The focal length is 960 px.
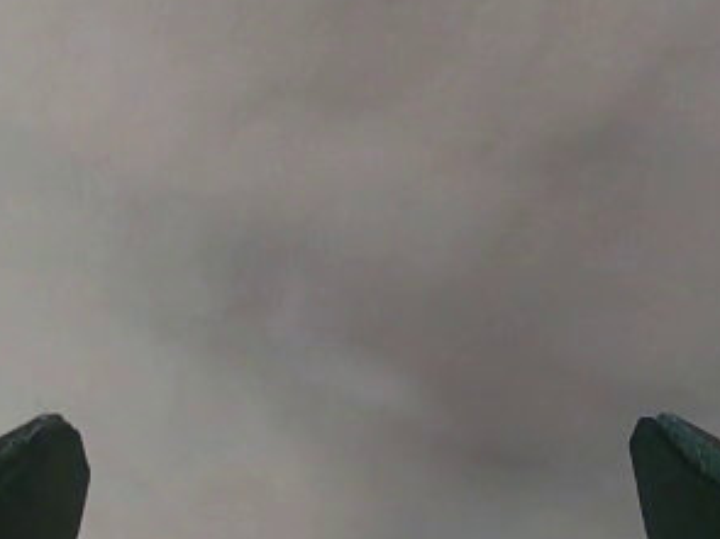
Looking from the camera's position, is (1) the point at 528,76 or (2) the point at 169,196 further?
(2) the point at 169,196

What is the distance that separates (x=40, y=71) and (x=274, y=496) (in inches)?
3.97

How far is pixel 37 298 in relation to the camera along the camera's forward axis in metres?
0.209

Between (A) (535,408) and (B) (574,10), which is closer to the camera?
(B) (574,10)

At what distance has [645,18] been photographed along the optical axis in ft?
0.529

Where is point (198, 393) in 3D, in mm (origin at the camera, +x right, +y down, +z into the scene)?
(-35, 27, 206)

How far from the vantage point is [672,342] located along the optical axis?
176 millimetres

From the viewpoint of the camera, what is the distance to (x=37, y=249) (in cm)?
20.5

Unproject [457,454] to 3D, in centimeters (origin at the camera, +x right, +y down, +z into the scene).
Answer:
(2.0, 3.8, 19.4)

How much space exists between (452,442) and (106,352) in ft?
0.255

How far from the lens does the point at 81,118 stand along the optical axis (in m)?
0.194

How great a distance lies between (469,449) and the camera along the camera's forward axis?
0.193 meters

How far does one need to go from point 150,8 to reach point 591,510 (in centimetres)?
13.0

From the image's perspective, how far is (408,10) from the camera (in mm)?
171

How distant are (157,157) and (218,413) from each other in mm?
56

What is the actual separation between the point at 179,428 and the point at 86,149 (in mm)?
63

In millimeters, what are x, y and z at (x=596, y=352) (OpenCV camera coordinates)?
(44, 16, 180)

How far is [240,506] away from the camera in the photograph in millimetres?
212

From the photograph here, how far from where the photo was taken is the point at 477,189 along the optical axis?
17.7 cm

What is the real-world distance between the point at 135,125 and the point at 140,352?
4.9 cm
